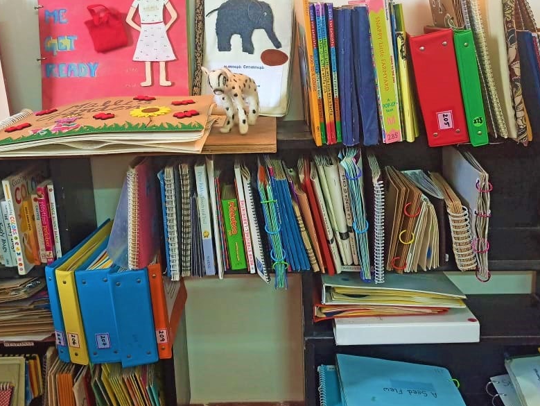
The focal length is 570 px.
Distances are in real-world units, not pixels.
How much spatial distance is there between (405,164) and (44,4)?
3.45 ft

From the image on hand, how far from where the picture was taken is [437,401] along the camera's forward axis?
1.55 m

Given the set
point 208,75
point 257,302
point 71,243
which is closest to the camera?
point 208,75

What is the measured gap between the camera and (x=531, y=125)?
1.30 meters

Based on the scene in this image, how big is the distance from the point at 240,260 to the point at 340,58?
53 cm

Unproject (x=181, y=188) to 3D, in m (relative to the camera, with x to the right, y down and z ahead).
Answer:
(-0.21, -0.03, 1.35)

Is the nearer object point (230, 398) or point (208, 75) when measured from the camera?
point (208, 75)

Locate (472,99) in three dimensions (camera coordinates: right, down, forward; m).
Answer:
(0.44, -0.22, 1.24)

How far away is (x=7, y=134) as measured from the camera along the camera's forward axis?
1.23m

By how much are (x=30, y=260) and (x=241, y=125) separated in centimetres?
66

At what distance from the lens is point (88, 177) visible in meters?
1.60

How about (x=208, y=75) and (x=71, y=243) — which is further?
(x=71, y=243)

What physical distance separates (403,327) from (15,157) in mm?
981

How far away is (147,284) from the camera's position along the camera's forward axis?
4.50ft

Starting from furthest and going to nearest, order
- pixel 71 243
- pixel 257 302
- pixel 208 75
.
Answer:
pixel 257 302
pixel 71 243
pixel 208 75

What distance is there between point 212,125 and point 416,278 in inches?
25.9

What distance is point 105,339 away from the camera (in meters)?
1.42

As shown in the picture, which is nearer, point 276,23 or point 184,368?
point 276,23

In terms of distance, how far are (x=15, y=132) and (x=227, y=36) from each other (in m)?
0.57

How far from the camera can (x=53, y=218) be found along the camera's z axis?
144cm

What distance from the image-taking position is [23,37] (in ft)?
4.96

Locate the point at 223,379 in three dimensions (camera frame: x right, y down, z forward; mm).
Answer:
(-147, 555, 1843)

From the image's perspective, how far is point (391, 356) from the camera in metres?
1.72
